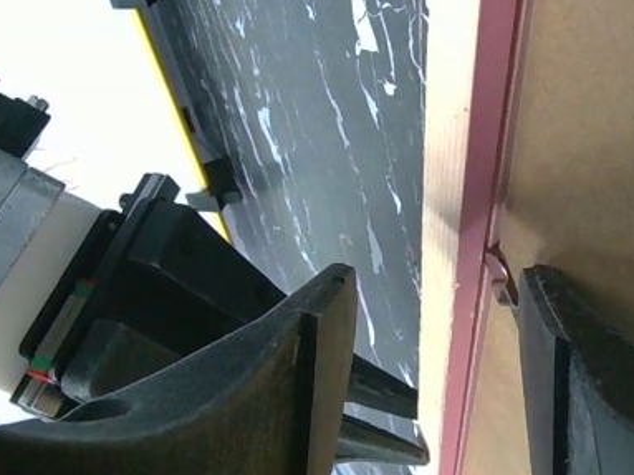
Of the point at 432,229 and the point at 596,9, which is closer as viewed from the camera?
the point at 596,9

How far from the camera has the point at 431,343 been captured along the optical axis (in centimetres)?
20.4

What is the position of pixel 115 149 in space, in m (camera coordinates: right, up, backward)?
(-0.141, 0.065, -0.557)

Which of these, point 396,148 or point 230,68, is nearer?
point 396,148

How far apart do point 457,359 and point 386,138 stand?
0.074m

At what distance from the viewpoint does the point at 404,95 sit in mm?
201

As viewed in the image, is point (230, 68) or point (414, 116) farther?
point (230, 68)

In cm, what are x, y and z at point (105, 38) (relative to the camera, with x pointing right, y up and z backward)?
(-13.6, 13.2, -50.4)

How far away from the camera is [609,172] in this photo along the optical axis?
110 millimetres

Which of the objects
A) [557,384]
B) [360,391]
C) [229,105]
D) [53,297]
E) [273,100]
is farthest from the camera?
[229,105]

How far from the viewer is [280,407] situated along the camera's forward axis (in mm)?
93

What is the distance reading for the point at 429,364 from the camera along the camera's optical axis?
0.215 m

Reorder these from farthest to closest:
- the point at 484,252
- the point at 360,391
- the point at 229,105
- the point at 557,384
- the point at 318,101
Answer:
the point at 229,105 > the point at 318,101 > the point at 360,391 > the point at 484,252 > the point at 557,384

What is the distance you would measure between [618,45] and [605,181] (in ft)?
0.083

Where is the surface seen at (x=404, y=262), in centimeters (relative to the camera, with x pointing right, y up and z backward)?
(3.3, -0.9, -26.5)

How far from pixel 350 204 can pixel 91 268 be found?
0.106m

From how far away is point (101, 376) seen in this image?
0.215 meters

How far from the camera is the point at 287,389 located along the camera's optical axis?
0.319 feet

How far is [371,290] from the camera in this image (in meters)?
0.325

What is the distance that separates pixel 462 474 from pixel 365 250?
0.319 ft

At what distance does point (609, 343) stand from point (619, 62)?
0.132 ft

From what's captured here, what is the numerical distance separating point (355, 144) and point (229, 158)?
309mm

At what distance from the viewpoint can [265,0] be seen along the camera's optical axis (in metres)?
0.296
